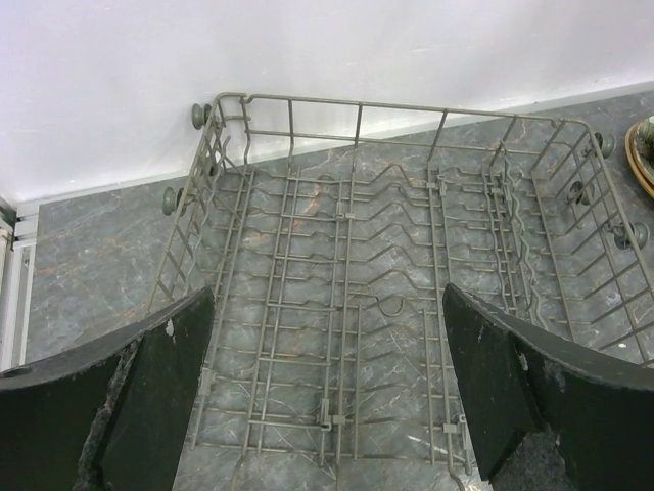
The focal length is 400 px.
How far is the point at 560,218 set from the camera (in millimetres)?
510

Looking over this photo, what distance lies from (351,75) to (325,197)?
15.7cm

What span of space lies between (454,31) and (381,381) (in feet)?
1.391

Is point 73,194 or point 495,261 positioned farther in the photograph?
point 73,194

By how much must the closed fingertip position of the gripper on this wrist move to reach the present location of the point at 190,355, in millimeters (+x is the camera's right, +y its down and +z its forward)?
(-43, 15, -24)

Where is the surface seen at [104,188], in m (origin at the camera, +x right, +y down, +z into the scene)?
(-0.293, -0.074, 0.510)

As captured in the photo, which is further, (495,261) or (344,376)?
(495,261)

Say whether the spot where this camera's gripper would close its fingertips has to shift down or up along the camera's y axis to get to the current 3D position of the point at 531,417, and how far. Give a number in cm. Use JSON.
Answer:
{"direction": "down", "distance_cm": 1.8}

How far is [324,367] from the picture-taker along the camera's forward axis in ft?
1.323

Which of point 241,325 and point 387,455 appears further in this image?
point 241,325

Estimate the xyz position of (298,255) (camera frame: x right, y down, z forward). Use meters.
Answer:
(-0.039, 0.010, 0.467)

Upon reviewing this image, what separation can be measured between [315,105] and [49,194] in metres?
0.361

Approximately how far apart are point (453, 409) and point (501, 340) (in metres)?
0.327

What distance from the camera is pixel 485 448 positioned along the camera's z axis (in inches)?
4.36

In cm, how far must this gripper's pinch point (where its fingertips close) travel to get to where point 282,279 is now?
30.1

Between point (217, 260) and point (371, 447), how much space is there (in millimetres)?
257

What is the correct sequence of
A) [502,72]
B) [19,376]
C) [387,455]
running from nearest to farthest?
[19,376] < [387,455] < [502,72]

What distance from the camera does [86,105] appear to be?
0.436m

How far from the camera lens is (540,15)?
50.8 centimetres

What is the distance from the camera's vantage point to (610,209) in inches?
20.45

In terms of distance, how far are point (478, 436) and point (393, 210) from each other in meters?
0.405

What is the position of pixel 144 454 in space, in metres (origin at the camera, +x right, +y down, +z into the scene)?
(-0.045, 0.049, 0.094)

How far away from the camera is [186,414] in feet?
0.399

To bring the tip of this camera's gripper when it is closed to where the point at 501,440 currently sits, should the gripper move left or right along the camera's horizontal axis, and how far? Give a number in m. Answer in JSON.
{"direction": "right", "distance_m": 0.044}

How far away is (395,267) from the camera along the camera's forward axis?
0.465m

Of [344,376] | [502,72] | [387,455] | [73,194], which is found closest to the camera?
[387,455]

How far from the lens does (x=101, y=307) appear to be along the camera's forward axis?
429 mm
